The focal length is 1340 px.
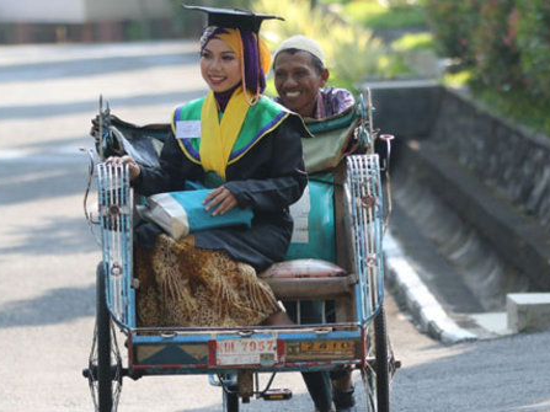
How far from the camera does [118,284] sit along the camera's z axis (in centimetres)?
534

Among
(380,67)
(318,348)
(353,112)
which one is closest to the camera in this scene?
(318,348)

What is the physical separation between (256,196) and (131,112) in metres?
16.9

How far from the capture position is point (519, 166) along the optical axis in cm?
1423

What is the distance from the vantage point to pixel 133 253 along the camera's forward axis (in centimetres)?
550

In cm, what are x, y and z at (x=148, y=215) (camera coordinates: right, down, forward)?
(-52, 4, 552)

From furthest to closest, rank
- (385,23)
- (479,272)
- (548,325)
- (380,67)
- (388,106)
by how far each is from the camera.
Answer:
(385,23)
(380,67)
(388,106)
(479,272)
(548,325)

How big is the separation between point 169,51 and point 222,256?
32364mm

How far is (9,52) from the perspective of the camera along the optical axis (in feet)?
124

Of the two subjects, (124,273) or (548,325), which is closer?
(124,273)

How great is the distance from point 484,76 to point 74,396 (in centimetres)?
1074

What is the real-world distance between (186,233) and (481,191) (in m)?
9.81

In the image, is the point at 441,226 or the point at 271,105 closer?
the point at 271,105

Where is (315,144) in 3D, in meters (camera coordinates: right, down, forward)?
(0.19, -0.28, 6.14)

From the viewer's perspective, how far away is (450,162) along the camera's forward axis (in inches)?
662

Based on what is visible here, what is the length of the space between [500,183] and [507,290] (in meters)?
3.07

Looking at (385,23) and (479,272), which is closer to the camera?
(479,272)

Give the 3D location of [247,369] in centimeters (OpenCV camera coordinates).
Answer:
(-11, 64, 525)

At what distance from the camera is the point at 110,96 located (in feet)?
81.3

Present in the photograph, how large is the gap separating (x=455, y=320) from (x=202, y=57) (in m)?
4.89

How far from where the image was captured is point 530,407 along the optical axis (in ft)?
21.6

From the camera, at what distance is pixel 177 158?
587 cm

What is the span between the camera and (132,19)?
1983 inches
